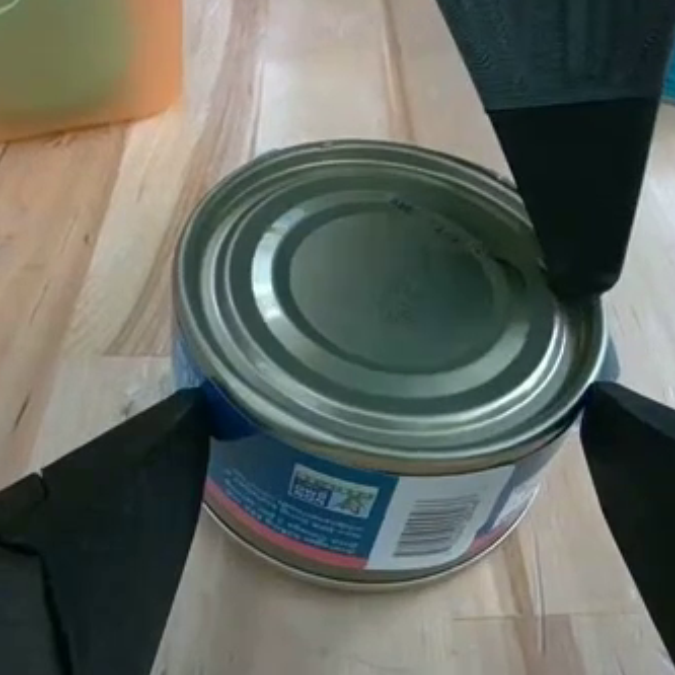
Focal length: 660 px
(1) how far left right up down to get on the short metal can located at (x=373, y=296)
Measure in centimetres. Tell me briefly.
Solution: Adjust 0.6cm left and 1.7cm up.
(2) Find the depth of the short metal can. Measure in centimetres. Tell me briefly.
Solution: Maybe 11.5cm.
